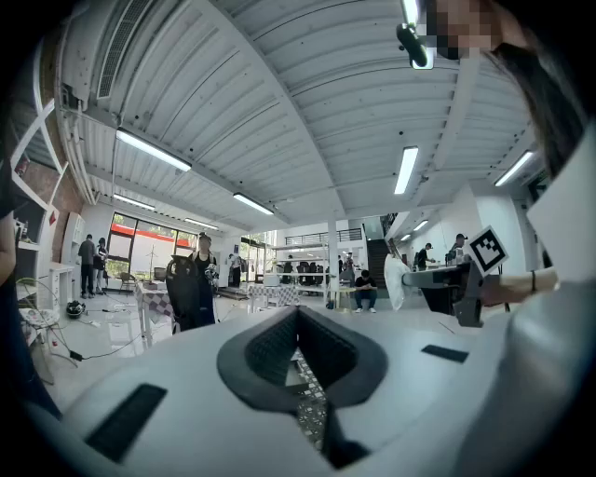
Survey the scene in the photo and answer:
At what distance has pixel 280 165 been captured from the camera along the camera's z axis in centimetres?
231.6

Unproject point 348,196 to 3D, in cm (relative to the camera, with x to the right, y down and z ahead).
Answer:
(130.2, -103.0, 330.9)

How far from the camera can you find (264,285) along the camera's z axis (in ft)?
9.020

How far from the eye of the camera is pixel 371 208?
12.323 feet

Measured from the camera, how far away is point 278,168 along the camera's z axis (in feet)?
7.846

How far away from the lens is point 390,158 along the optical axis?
6.532 feet

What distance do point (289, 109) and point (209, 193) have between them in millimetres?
2780

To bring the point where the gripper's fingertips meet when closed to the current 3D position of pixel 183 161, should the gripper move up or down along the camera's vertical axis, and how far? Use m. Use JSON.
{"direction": "up", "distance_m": 1.127}

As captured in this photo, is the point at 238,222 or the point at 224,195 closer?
the point at 224,195

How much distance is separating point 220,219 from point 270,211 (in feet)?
7.129

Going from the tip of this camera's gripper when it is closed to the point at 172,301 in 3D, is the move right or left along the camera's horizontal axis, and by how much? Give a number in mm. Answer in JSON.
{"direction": "left", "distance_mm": 1004}

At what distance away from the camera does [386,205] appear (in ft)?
11.699

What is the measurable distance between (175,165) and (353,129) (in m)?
2.537

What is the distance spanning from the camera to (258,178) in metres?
2.645

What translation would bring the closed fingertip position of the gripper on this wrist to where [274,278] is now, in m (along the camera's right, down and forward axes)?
(-0.461, 0.776, 2.652)

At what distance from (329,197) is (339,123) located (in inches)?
78.36

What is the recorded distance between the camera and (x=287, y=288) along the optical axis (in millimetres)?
2709

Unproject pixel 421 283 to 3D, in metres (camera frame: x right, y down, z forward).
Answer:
(0.223, 0.083, 0.195)

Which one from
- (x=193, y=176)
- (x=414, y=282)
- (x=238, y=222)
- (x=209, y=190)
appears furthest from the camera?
(x=238, y=222)

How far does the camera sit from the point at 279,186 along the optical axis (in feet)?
9.758

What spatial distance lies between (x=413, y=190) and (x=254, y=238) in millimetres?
5369

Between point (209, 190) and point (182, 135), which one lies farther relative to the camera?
point (209, 190)

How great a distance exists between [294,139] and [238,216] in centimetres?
338.3

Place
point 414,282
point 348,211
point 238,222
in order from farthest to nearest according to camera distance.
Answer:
point 238,222 > point 348,211 > point 414,282

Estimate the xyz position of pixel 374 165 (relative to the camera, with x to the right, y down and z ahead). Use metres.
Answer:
(1.424, -1.312, 2.199)

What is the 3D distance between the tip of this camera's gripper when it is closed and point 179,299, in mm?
1213
